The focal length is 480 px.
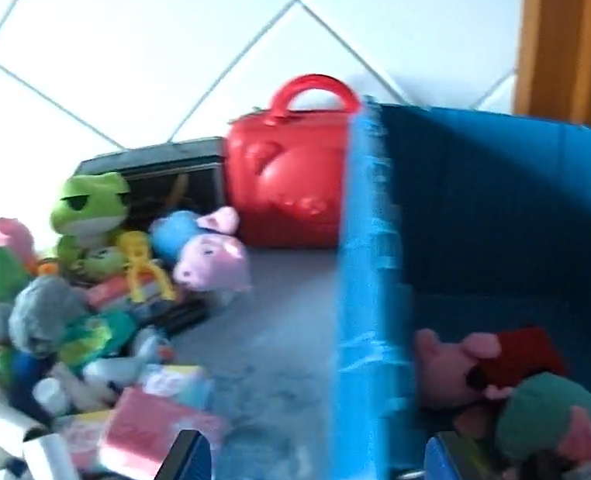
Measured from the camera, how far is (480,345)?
1.609 feet

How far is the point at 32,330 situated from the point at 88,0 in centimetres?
58.6

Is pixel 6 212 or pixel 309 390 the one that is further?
pixel 6 212

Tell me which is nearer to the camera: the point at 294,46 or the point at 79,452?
the point at 79,452

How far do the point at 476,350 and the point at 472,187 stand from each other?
252 millimetres

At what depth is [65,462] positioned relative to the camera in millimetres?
406

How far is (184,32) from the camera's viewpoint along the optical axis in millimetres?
795

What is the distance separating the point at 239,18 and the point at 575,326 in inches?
30.14

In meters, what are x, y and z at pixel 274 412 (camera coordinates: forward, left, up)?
(0.538, 0.026, -0.203)

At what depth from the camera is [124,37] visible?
77.7 cm

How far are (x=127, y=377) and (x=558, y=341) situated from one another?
59.5cm

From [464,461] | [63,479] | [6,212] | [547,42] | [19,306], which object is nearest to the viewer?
[464,461]

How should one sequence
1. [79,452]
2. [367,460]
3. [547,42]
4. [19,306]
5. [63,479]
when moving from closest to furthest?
1. [367,460]
2. [63,479]
3. [79,452]
4. [19,306]
5. [547,42]

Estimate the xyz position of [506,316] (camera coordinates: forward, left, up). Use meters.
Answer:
(0.666, -0.318, -0.109)

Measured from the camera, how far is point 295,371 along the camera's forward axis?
0.597m

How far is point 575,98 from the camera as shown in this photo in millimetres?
838

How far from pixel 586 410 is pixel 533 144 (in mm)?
374

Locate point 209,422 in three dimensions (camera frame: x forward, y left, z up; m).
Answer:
(0.471, 0.092, -0.189)

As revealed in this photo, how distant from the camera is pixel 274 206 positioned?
78.7cm

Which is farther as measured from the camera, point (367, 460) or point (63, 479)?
point (63, 479)

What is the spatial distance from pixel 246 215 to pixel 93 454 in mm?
470

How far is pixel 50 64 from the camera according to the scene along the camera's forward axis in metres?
0.768

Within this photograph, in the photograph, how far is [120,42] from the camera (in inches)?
30.68
